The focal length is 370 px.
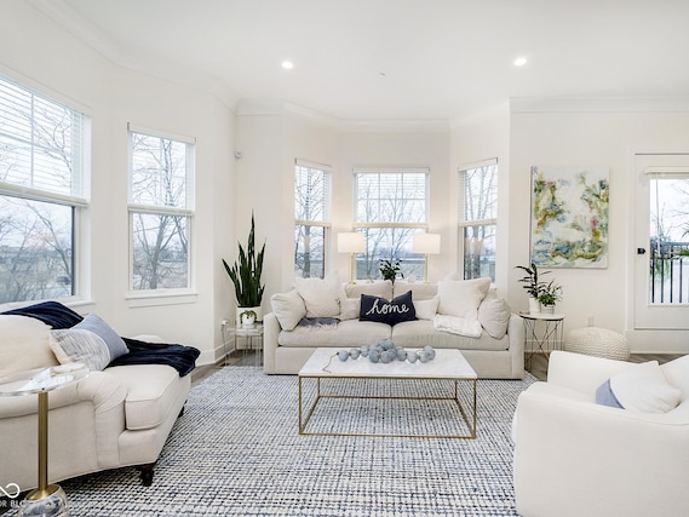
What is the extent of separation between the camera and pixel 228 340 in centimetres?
434

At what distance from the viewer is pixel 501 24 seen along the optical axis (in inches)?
111

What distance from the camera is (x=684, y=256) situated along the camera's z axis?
379 centimetres

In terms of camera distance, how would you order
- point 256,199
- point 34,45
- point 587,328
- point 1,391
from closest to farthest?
point 1,391, point 34,45, point 587,328, point 256,199

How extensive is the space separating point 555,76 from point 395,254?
8.88ft

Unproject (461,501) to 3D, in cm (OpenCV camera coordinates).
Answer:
(55, 113, 168)

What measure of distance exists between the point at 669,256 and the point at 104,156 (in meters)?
6.00

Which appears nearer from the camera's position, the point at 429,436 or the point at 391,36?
the point at 429,436

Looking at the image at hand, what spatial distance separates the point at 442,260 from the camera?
495cm

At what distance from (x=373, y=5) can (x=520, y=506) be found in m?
3.14

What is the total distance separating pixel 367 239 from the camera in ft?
16.8

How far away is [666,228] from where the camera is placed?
4102 millimetres

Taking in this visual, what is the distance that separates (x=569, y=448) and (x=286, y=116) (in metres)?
4.29

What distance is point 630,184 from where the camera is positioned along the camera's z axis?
4121 millimetres

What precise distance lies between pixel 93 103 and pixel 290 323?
101 inches

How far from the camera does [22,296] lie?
2.67 meters

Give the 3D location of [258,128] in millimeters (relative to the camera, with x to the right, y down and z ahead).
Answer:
(-1050, -1592, 4529)

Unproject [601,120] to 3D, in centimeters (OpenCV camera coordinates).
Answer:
(300, -161, 415)

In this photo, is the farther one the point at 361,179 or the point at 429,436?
the point at 361,179

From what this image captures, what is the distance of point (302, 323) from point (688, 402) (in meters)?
2.83

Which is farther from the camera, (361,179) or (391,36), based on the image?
(361,179)

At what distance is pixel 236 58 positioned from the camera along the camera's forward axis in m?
3.49

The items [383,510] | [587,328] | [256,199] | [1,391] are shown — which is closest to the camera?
[1,391]
